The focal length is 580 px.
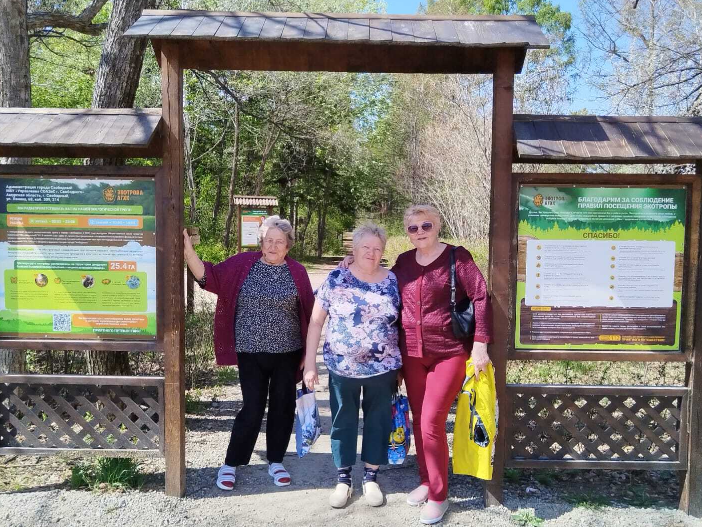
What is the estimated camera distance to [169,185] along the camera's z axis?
12.2ft

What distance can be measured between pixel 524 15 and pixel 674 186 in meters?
1.48

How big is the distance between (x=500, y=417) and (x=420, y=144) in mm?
22615

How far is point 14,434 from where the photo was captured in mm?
3946

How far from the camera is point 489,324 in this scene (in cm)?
365

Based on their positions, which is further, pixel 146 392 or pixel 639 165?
pixel 639 165

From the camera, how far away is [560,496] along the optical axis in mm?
4001

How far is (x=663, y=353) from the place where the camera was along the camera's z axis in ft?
12.4

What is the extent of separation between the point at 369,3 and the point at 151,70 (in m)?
14.0

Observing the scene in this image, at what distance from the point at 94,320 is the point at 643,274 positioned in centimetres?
359

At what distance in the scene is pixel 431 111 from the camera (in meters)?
23.1

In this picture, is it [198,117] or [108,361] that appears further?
[198,117]

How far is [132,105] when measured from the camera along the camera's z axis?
5389 mm

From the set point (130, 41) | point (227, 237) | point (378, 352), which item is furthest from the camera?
point (227, 237)

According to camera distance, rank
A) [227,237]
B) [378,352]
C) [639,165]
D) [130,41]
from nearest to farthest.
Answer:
1. [378,352]
2. [130,41]
3. [639,165]
4. [227,237]

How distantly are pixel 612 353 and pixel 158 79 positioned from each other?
2071 centimetres

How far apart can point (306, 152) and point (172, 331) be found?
25.9m

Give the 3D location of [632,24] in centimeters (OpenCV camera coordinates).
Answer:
(645, -548, 1341)

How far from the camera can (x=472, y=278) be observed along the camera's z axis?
3.57m

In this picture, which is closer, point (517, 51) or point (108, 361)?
point (517, 51)

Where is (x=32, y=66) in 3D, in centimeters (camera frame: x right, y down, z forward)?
(-1136, -701, 2066)

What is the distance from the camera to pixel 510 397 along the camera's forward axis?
12.6 feet

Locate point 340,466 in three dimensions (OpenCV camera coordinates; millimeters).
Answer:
(-72, 1341, 3823)
